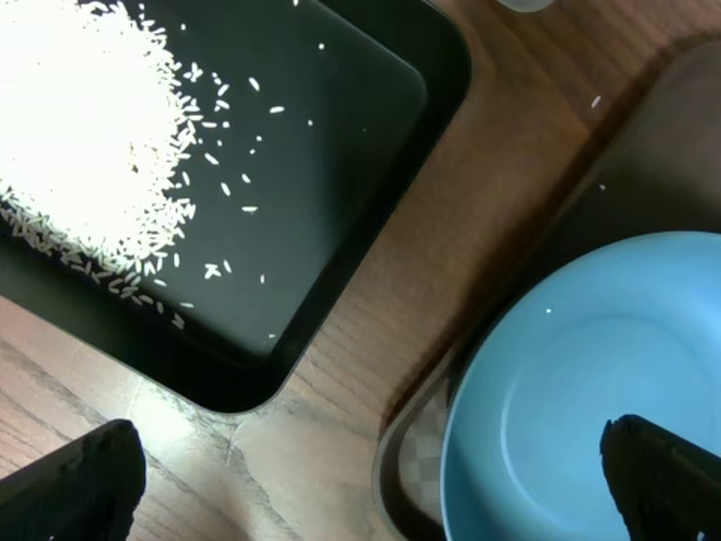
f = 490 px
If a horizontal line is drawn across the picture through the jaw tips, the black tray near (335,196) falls above it.
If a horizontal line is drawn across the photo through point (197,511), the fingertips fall above it.
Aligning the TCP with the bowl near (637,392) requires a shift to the right.
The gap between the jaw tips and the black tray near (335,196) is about 15.4 cm.
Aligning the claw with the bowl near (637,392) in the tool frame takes 14.0 cm right and 9.6 cm down.
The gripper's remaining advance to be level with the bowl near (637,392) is 13.0 cm.
